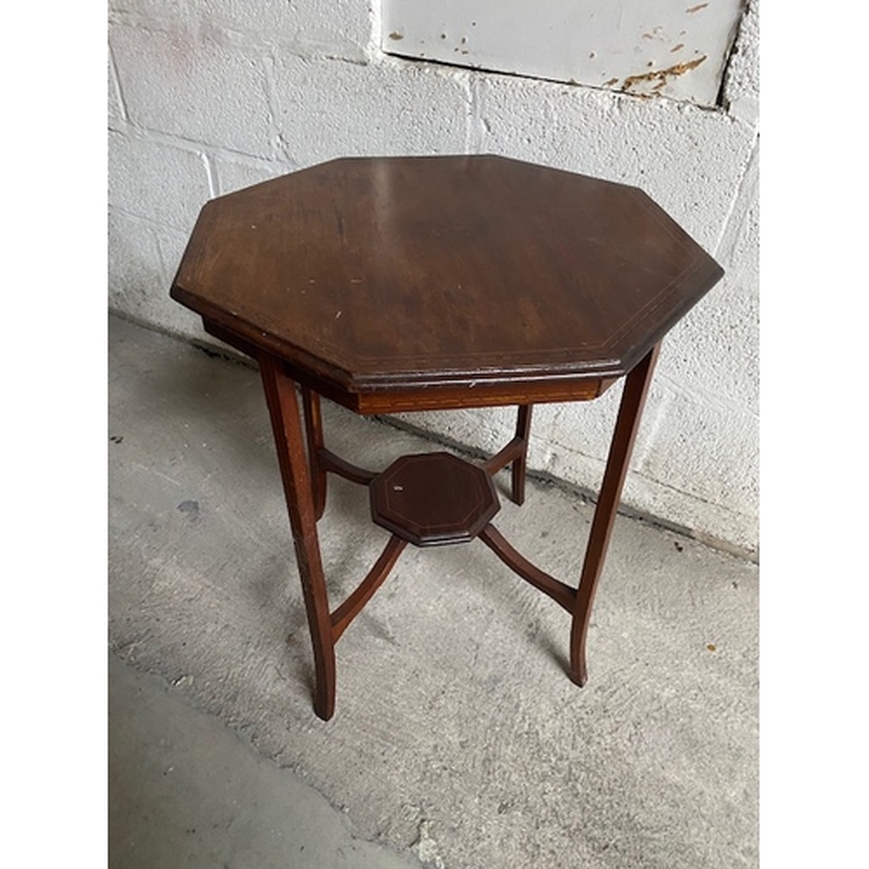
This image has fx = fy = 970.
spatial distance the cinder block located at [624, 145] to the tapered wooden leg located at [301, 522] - 0.75 meters
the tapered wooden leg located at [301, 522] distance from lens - 1.22 meters
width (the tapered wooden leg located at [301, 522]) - 0.03 meters
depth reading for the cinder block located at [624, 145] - 1.45 meters
